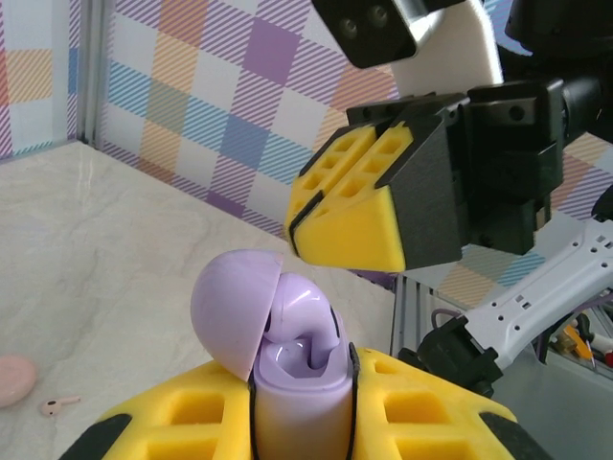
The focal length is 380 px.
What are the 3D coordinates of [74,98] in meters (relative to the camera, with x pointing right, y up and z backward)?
(-0.464, 0.272, -0.762)

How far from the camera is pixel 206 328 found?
2.83 inches

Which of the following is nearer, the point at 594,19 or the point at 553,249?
the point at 594,19

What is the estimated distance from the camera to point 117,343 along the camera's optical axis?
43.6 cm

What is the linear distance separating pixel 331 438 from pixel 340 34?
0.154 meters

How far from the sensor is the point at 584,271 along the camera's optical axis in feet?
1.286

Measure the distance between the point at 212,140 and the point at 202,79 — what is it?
4.64 inches

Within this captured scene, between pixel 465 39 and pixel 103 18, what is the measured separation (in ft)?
2.522

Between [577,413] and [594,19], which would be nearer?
[594,19]

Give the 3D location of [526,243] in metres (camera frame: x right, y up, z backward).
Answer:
(0.093, -0.005, -0.154)

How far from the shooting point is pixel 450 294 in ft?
2.553

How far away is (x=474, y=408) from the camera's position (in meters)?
0.063

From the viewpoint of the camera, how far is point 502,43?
570 millimetres

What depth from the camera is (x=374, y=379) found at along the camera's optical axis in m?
0.072

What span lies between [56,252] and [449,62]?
542 millimetres

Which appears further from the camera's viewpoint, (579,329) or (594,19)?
(579,329)

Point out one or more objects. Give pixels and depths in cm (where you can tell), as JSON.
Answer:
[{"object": "pink case", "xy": [13, 379]}, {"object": "purple earbud", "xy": [309, 317], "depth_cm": 7.7}, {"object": "pale pink earbud", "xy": [59, 405], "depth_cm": 35.6}, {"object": "purple charging case", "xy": [299, 402], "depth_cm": 6.6}]

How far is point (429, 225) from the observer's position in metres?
0.141
